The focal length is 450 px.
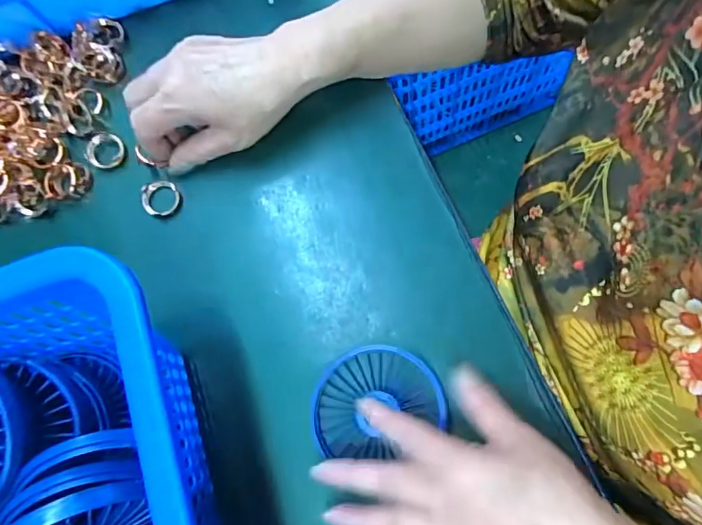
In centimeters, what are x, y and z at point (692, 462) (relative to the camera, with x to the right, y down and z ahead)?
(15.5, 9.0, 19.1)

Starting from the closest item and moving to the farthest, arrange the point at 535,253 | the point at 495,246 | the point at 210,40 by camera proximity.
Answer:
1. the point at 535,253
2. the point at 210,40
3. the point at 495,246

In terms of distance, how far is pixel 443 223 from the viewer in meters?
0.33

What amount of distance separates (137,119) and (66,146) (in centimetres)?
9.9

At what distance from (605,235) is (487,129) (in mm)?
929

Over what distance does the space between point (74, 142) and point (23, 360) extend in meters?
0.18

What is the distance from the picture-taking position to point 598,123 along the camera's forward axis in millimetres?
229

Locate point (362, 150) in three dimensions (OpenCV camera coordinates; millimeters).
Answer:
(10, -85, 348)

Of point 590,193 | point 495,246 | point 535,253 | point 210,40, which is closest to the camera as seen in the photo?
point 590,193

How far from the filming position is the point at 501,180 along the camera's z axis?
1.12 meters

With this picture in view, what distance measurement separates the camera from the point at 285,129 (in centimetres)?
35.2

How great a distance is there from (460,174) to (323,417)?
3.021ft

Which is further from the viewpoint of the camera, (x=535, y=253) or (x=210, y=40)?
(x=210, y=40)

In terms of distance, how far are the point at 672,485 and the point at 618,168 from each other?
153 millimetres

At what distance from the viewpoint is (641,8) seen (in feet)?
0.68

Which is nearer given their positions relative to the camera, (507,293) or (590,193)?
(590,193)

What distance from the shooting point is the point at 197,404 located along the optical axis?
323 mm

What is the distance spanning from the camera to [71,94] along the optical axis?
1.234 feet

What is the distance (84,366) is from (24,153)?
18.0 cm

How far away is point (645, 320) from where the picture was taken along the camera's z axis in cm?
20.5

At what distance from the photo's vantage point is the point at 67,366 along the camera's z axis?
0.960 ft

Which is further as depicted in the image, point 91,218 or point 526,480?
point 91,218

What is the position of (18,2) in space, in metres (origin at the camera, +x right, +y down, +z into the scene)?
(-0.238, -0.188, 0.354)
